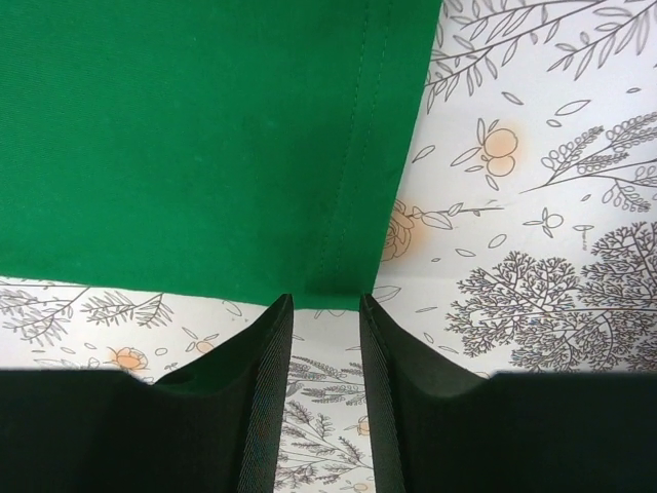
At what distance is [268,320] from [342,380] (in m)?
0.104

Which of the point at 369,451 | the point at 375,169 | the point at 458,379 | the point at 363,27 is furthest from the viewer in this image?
the point at 369,451

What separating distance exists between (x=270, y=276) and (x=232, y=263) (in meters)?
0.017

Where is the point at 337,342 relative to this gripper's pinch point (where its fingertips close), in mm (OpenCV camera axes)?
(5, 24, 40)

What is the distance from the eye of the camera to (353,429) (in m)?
0.229

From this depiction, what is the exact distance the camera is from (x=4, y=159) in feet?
0.491

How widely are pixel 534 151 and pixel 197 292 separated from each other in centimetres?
14.3

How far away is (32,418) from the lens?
3.2 centimetres

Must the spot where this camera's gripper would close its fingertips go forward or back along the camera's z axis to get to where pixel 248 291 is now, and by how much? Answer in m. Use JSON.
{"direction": "forward", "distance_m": 0.026}

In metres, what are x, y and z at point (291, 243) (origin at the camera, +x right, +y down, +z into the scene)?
(-0.015, -0.003, 0.159)

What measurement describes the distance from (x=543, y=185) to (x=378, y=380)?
9.3cm

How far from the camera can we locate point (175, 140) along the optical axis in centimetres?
14.0

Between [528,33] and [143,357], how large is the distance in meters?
0.218

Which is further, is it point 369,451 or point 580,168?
point 369,451

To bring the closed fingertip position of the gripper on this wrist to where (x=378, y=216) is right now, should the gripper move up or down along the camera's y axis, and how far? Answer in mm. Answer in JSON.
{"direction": "up", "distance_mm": 32}

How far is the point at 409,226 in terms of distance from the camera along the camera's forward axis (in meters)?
0.150

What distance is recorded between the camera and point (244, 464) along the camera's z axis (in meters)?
0.067

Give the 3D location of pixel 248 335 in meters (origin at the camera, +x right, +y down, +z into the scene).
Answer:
(-0.020, 0.021, 0.103)

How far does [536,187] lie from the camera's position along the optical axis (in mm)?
136

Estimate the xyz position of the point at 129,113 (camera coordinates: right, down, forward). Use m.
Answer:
(-0.068, -0.047, 0.136)

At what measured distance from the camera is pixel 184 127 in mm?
137

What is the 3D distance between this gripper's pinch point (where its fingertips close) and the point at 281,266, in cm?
2.7

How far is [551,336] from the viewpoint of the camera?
0.567ft

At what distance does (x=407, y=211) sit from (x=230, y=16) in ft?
0.275

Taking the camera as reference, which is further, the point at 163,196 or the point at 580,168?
the point at 163,196

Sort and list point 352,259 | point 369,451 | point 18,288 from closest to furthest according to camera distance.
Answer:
point 352,259 → point 18,288 → point 369,451

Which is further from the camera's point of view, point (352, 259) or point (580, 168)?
point (352, 259)
